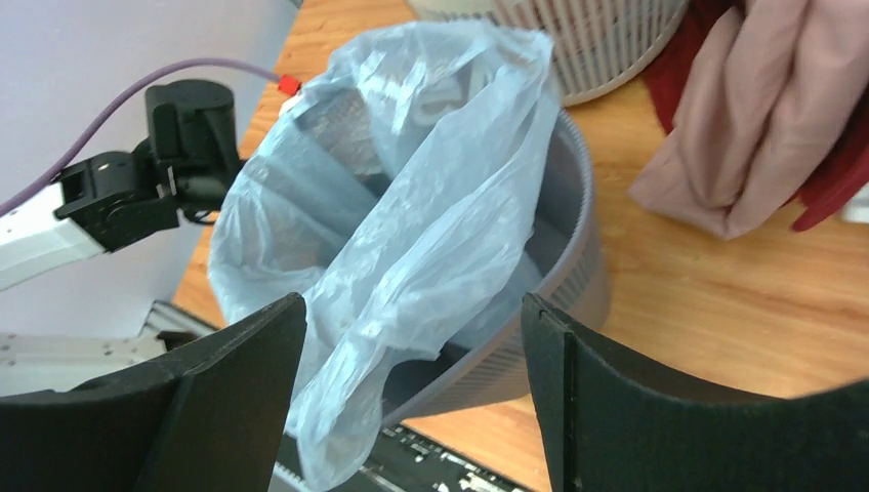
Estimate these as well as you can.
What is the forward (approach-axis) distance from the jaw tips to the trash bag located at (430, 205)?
Around 8.3 cm forward.
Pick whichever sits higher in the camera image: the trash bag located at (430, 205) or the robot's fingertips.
The trash bag located at (430, 205) is higher in the camera image.
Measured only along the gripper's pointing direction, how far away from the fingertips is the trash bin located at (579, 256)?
5.8 cm forward.
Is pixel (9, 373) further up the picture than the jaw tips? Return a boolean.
False.
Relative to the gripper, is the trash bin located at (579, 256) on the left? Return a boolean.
False
